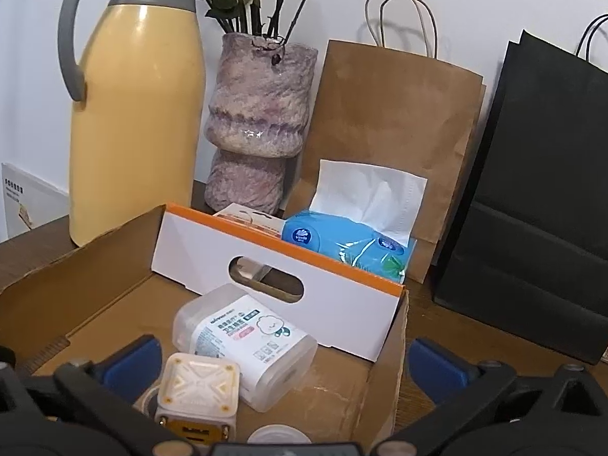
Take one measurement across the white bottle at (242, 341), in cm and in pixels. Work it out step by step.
Physical size ≈ 9.4 cm
Opposite edges: (191, 301), (296, 383)
Size in pixels = sqrt((296 - 191)^2 + (383 - 301)^2) = 133 px
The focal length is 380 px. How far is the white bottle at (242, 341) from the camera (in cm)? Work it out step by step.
Depth = focal length * physical size / size in pixels = 380 * 9.4 / 133 = 26.9 cm
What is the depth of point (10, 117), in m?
0.875
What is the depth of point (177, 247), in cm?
33.9
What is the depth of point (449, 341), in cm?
36.1
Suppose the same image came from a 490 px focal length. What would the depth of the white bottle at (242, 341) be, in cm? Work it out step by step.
Depth = focal length * physical size / size in pixels = 490 * 9.4 / 133 = 34.6 cm
